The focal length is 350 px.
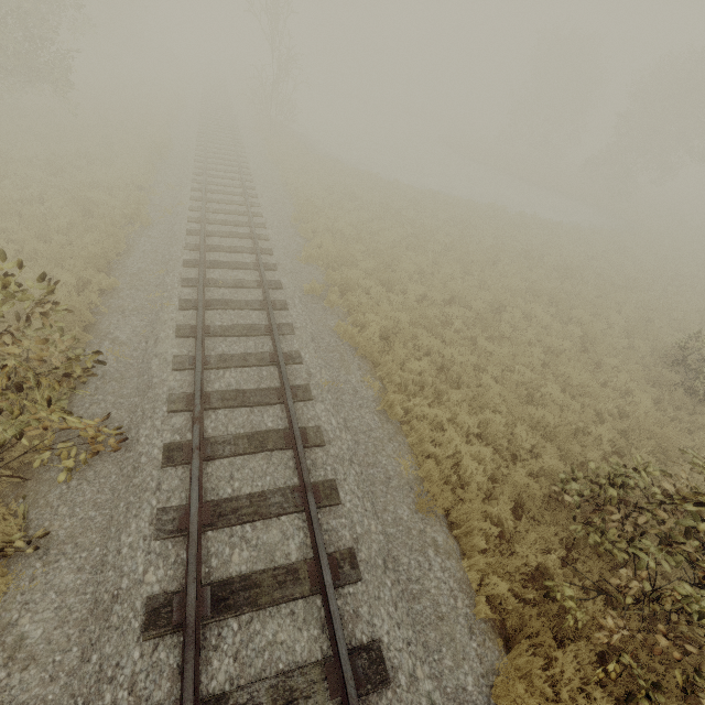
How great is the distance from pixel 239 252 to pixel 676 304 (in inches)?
755

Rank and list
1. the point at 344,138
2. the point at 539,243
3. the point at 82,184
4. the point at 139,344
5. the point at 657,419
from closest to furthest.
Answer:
the point at 139,344, the point at 657,419, the point at 82,184, the point at 539,243, the point at 344,138

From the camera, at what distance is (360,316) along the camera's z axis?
380 inches

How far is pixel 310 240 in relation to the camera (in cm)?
1313

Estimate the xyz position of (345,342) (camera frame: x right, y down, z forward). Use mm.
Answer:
(-176, -258, 8688)

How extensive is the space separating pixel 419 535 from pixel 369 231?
12.6m

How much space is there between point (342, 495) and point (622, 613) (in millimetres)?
4394

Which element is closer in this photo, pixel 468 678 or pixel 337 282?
pixel 468 678

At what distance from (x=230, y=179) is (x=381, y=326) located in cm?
1075

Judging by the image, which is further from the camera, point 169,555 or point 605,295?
point 605,295

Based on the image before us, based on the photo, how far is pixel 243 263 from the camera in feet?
33.0

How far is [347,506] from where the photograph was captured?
5320 millimetres

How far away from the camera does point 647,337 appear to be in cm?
1243

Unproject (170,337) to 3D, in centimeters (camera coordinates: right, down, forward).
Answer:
(-377, -31, 729)

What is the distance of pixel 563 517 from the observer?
612cm

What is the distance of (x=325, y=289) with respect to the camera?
10.5 meters

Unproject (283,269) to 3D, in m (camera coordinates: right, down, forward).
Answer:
(-2.04, -2.46, 10.42)

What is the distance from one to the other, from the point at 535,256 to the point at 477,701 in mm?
17445

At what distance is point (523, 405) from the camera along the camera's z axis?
8234 mm

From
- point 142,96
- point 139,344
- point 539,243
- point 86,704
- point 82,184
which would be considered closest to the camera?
point 86,704

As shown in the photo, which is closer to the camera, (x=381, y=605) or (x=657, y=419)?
(x=381, y=605)

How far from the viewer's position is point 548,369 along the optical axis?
32.3 feet
